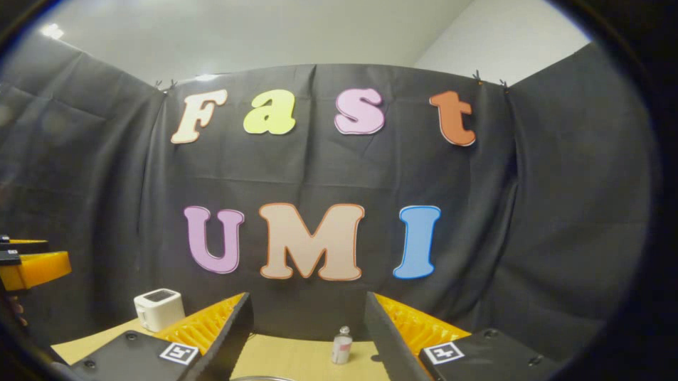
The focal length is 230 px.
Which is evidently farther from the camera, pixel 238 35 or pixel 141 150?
pixel 238 35

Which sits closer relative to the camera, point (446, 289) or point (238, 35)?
point (446, 289)

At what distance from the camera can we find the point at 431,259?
0.772 meters

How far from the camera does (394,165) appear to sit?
814mm

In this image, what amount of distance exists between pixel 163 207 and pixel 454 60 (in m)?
1.941

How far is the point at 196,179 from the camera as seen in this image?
77.9 cm

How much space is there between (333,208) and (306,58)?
1275 millimetres

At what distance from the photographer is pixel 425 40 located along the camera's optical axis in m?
1.412

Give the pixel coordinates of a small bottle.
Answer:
(342, 346)

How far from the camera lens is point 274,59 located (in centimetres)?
132.2

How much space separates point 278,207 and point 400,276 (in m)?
0.533

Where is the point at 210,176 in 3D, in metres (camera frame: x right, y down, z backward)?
(-0.499, -0.067, -0.794)

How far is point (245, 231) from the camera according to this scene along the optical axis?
78.4 cm

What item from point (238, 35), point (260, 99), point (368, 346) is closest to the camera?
point (368, 346)

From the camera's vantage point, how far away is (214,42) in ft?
3.800

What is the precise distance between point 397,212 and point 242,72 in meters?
0.961

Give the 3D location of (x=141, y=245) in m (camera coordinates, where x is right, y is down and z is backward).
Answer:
(-0.869, 0.274, -0.707)

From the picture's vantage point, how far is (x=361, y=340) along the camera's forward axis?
750 millimetres
